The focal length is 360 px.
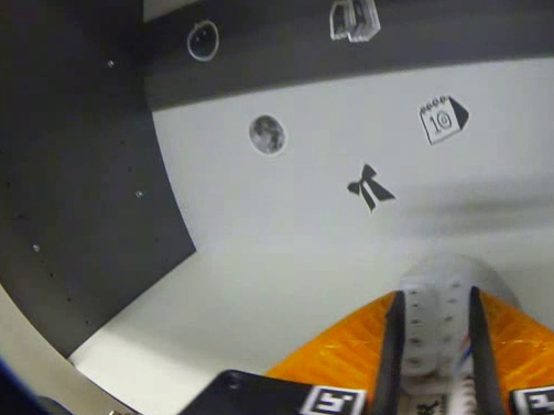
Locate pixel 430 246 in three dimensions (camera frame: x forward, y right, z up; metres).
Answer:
(0.314, 0.143, -0.045)

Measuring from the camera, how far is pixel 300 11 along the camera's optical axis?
267 mm

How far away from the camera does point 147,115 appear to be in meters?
0.394

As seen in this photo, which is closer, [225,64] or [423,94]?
[423,94]

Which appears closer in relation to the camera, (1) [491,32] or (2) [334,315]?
(1) [491,32]

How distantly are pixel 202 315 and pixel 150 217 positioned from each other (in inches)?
5.55

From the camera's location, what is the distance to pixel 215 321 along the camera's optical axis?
1.058 feet

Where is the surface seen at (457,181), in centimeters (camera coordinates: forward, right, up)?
(27.3, 15.4, 2.4)

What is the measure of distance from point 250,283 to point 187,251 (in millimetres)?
120

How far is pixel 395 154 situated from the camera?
0.287m

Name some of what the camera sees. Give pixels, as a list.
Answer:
- shoe [435,314]

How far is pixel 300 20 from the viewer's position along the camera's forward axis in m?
0.271

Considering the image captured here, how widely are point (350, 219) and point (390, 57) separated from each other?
174 millimetres

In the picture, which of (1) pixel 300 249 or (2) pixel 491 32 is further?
(1) pixel 300 249

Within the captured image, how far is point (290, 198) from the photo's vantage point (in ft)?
1.171

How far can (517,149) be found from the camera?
236 mm

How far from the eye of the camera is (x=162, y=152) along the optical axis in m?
0.416

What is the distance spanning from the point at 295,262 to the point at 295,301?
69mm
